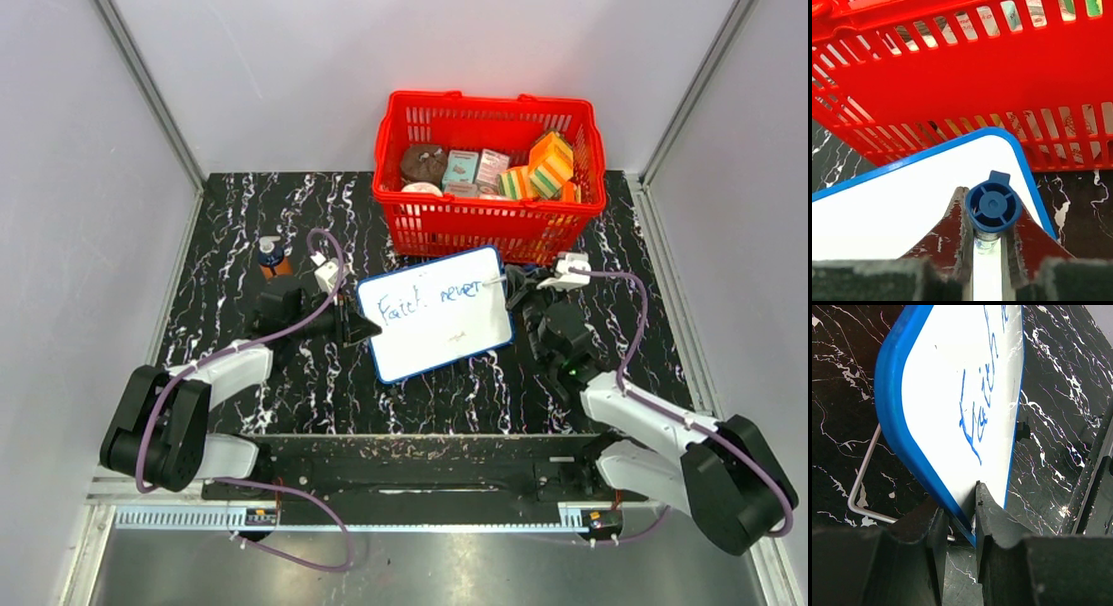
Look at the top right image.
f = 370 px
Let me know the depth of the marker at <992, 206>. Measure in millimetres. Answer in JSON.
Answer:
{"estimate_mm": 105}
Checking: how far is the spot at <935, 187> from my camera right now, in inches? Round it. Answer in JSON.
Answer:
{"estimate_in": 10}
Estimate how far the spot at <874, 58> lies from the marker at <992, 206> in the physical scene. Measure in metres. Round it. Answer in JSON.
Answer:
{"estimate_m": 0.22}
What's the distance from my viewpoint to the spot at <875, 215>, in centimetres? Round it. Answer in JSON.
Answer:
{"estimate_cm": 25}
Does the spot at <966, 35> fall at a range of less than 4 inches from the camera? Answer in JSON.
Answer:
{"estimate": false}
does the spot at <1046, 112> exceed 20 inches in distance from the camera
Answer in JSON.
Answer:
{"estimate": false}
